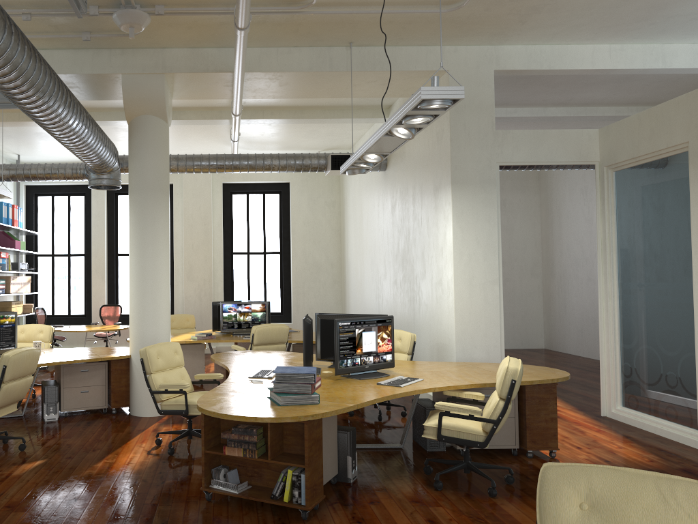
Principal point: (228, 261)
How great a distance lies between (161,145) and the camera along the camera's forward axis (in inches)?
297

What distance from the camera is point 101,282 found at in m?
14.1

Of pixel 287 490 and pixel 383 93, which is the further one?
pixel 383 93

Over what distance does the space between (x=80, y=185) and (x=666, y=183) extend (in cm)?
1142

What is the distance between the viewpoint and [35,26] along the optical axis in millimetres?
6599

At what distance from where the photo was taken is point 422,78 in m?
7.51

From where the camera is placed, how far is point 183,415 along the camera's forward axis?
5.96 meters

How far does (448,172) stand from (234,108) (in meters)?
2.95

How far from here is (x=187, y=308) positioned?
13.8 meters

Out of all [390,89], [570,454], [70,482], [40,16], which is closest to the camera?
[70,482]

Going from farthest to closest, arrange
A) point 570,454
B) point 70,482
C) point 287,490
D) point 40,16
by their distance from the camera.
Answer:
point 40,16
point 570,454
point 70,482
point 287,490

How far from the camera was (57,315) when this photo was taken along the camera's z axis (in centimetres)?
1434

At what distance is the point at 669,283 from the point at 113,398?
20.6 feet

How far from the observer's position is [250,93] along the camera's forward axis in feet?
26.5

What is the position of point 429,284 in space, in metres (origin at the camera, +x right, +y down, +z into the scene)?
(2.67, 0.30, 8.00)

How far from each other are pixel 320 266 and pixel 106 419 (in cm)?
791

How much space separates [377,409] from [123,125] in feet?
20.0

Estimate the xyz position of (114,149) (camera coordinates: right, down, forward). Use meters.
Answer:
(-1.68, -1.66, 8.96)

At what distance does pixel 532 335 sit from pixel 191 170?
30.3 feet

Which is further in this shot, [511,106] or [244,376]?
[511,106]

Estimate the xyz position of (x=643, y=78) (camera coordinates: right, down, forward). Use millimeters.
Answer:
(5868, -2589, 8550)

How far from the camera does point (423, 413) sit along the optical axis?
19.2 feet

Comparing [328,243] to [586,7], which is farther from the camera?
[328,243]
